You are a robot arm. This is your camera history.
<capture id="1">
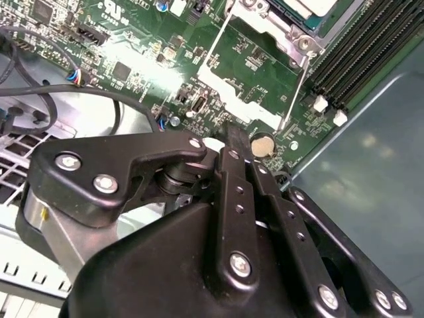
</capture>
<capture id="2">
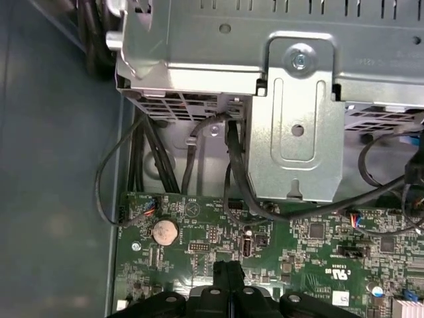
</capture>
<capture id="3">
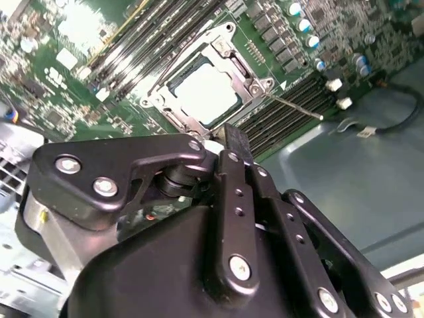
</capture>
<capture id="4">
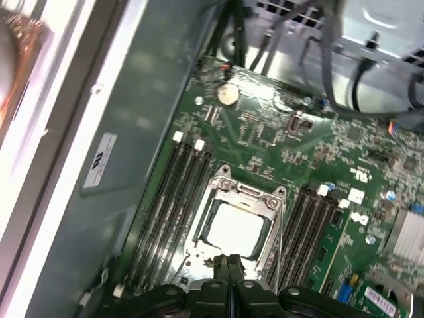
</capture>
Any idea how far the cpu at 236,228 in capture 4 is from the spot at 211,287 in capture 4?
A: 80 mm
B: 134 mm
B
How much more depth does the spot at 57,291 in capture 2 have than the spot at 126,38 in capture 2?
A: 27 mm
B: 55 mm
B
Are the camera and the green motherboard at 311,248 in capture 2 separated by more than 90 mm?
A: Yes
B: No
A
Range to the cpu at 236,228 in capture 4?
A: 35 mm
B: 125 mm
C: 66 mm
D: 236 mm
D
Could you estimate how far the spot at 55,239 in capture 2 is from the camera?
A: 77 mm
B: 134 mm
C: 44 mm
B
